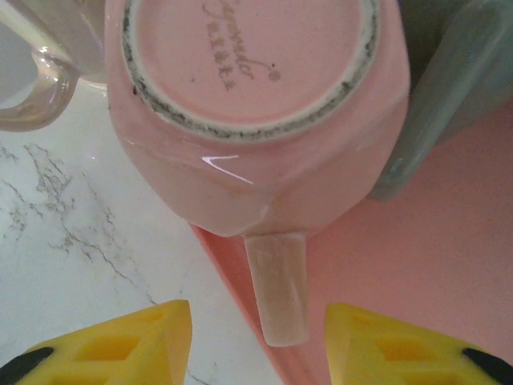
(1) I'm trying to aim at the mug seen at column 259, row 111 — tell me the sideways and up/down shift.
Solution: right 0.0 cm, up 6.2 cm
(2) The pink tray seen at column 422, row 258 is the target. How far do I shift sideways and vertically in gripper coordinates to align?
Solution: right 8.1 cm, down 2.1 cm
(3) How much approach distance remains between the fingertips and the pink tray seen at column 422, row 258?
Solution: 5.9 cm
